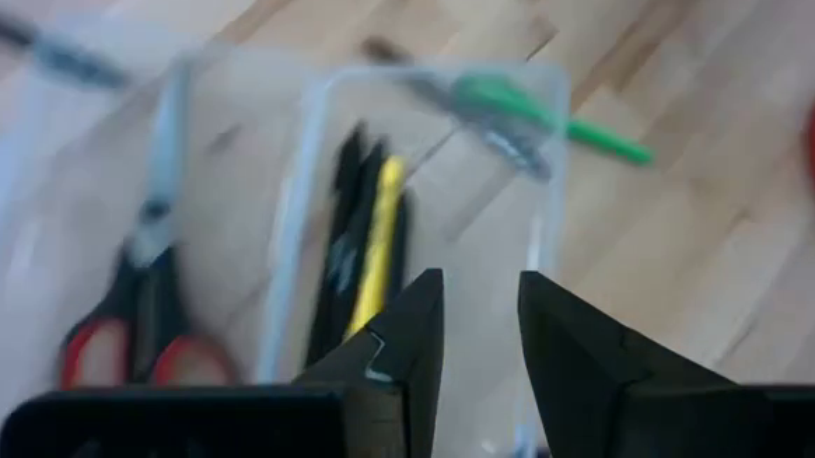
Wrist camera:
Measure the sideways offset of the yellow pen @ x=377, y=240 from the jaws.
=> left by 4.5 centimetres
How far must the end effector move forward until its tips are level with the yellow pen @ x=377, y=240?
=> 12.7 centimetres
